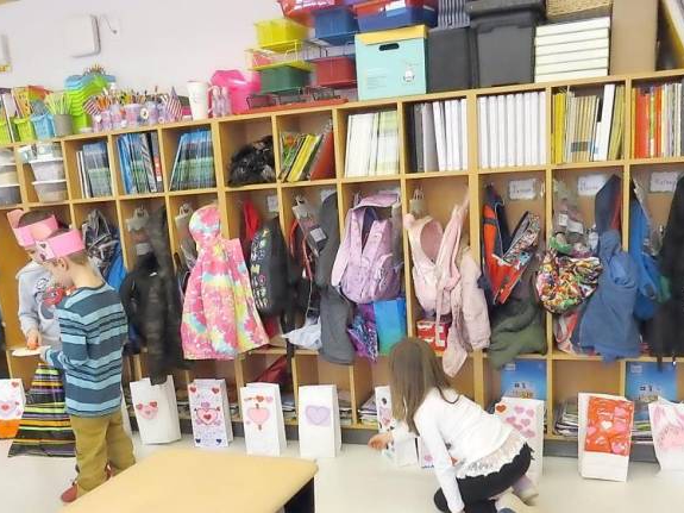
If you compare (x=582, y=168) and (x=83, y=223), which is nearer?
(x=582, y=168)

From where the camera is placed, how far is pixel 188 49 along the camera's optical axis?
13.0ft

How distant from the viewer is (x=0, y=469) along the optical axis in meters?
3.64

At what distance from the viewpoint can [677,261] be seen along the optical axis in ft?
9.80

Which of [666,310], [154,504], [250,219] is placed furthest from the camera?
[250,219]

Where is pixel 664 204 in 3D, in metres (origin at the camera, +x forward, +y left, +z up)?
(3.30, -1.61, 0.26)

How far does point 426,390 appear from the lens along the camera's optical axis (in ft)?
8.37

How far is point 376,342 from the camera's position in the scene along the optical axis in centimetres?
349

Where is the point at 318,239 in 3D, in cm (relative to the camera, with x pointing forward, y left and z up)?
(355, 13, 9)

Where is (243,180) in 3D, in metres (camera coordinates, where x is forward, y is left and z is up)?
(3.56, 0.55, 0.42)

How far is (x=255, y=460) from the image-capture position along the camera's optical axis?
197cm

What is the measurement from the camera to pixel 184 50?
13.0 ft

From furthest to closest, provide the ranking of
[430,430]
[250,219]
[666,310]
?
1. [250,219]
2. [666,310]
3. [430,430]

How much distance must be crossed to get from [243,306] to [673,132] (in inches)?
89.5

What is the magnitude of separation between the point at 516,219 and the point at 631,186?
60cm

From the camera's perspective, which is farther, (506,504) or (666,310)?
(666,310)

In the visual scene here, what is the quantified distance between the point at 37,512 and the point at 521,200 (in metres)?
2.93

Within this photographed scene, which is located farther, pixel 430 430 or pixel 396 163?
pixel 396 163

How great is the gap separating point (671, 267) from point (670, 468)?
36.4 inches

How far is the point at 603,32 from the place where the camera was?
2904mm

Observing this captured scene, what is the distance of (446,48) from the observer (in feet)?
10.3

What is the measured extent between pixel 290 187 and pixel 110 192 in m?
1.15

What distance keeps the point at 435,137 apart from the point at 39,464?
290 centimetres
